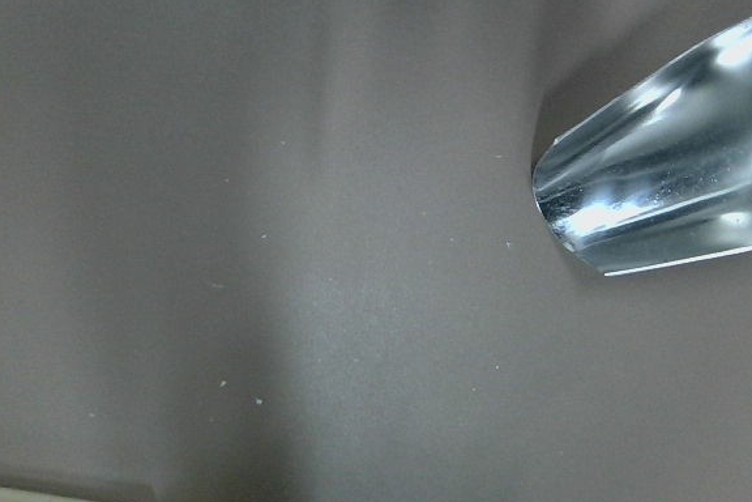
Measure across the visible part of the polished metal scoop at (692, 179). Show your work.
Real span ≈ 9.3 cm
Endpoints: (670, 61), (708, 258)
Span in pixels = √((708 - 670)² + (258 - 61)²) = 201 px
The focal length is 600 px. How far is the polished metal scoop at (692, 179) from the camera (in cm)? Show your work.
Distance from the camera = focal length · real span / span in pixels = 600 · 9.3 / 201 = 27.8 cm
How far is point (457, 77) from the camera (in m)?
0.274
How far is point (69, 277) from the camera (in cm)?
28.1
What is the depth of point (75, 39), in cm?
26.0
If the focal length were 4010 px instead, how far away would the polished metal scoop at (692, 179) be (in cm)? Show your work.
Distance from the camera = focal length · real span / span in pixels = 4010 · 9.3 / 201 = 185.5 cm
